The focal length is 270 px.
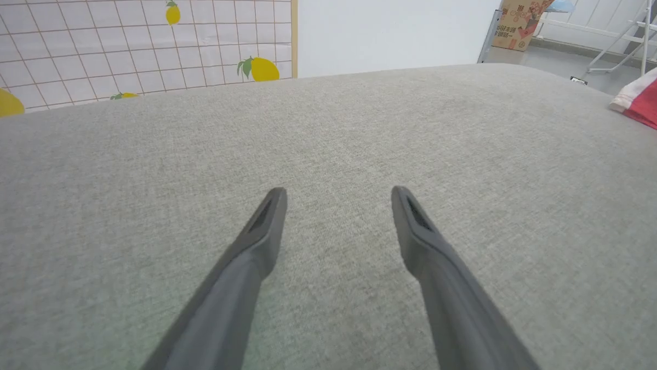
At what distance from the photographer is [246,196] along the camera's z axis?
0.473ft

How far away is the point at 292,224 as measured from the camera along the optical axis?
5.19 inches

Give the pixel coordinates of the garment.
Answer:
(655, 96)

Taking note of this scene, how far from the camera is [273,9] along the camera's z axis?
687mm

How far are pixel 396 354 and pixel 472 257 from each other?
0.059 m

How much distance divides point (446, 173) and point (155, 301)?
0.168 m

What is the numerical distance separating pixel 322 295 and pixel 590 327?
0.369ft

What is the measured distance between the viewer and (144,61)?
627 millimetres

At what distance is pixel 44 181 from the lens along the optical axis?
142 millimetres

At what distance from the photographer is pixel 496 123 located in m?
0.240

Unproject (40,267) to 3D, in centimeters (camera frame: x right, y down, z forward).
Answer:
(-11.8, 3.4, 10.5)

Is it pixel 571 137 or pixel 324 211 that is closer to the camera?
pixel 324 211

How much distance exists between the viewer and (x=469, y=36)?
1303 millimetres

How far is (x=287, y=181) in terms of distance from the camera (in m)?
0.156

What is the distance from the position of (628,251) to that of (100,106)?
38.1 cm

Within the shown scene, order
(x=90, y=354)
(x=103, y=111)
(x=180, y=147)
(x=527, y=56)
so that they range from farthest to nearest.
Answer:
(x=527, y=56) > (x=103, y=111) > (x=180, y=147) > (x=90, y=354)

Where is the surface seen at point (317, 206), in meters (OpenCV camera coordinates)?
(-0.006, 0.011, 0.142)

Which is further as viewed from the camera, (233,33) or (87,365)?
(233,33)
